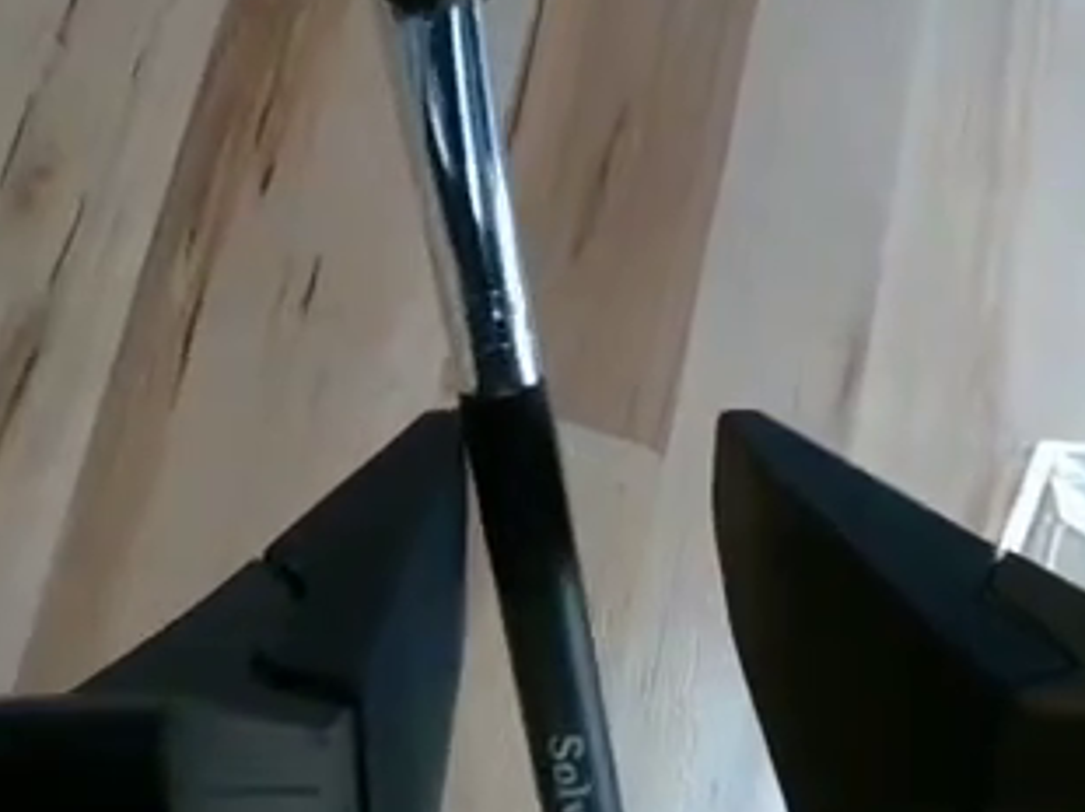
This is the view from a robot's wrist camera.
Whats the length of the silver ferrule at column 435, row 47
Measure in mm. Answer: Around 32 millimetres long.
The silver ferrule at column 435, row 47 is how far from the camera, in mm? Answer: Its depth is about 90 millimetres.
